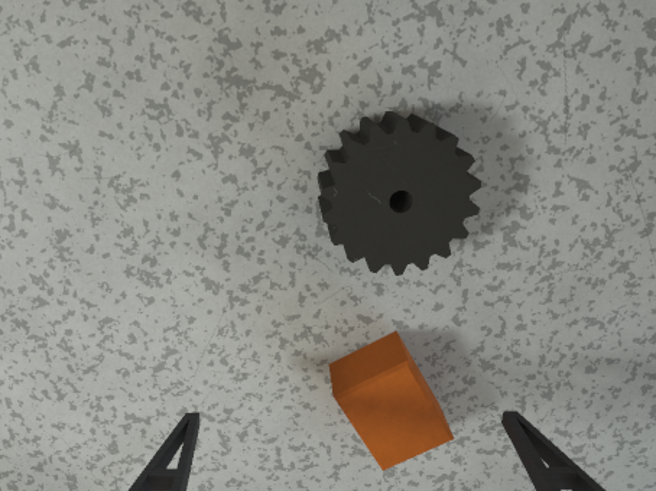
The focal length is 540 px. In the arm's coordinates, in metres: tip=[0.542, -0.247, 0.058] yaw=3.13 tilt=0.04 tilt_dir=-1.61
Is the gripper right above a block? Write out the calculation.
Block: at (389, 402)
Going straight down, the gripper lands at: (346, 392)
Error right in the picture ≈ 0.013 m
Error up in the picture ≈ -0.003 m
Picture right, in the arm's axes = (cos(yaw), sin(yaw)) = (cos(3.13), sin(3.13)) = (-1.000, 0.012)
Picture up, in the arm's axes = (-sin(yaw), cos(yaw)) = (-0.012, -1.000)
Move = error right * picture right + error up * picture up = 0.013 * (-1.000, 0.012) + (-0.003) * (-0.012, -1.000) = (-0.013, 0.003) m
Goal = tip + move = (0.542, -0.247) + (-0.013, 0.003) = (0.529, -0.244) m
Length of the move = sqrt((-0.013)^2 + 0.003^2) = 0.013 m
Lined up (within 0.02 m)? 0.013 < 0.02, so yes
